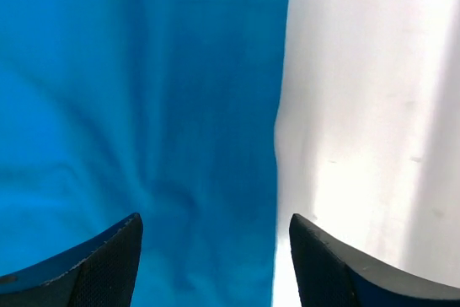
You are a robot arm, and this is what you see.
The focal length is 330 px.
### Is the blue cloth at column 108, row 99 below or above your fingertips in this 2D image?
The blue cloth at column 108, row 99 appears above the fingertips in the 2D image.

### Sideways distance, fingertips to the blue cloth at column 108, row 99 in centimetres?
5.7 cm to the left, approximately.

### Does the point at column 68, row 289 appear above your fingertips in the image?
No.

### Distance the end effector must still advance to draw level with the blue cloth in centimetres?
Around 6.1 cm forward.

